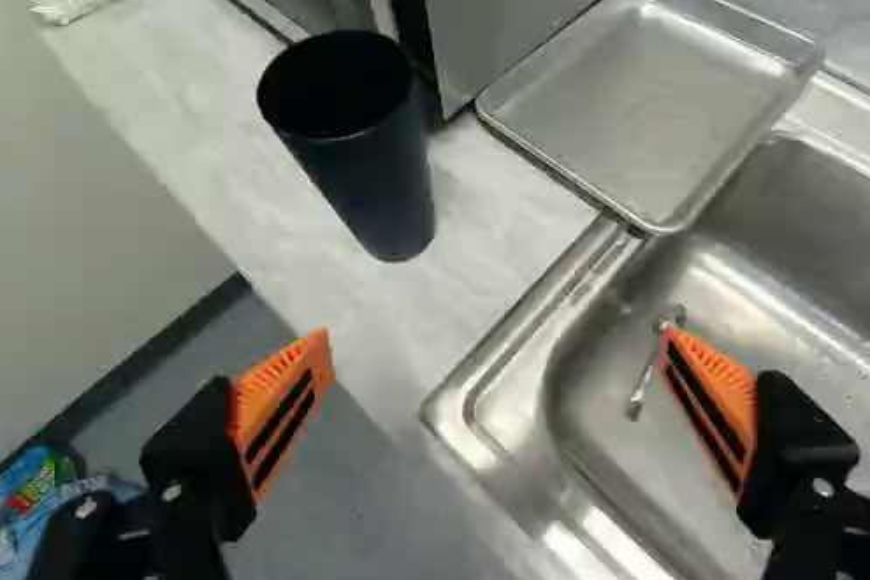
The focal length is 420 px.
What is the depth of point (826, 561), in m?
0.088
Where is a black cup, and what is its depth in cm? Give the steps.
Position in the image: (385, 187)
Opposite edges: (313, 181), (419, 99)
Size in pixels = √((419 - 313)² + (181 - 99)²) = 134 px
Actual size ≈ 8.1 cm
Distance from the camera = focal length · actual size / size in pixels = 420 · 8.1 / 134 = 25.4 cm
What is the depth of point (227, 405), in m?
0.126
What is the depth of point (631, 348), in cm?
53.3
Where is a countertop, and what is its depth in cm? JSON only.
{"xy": [145, 92], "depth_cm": 46.8}
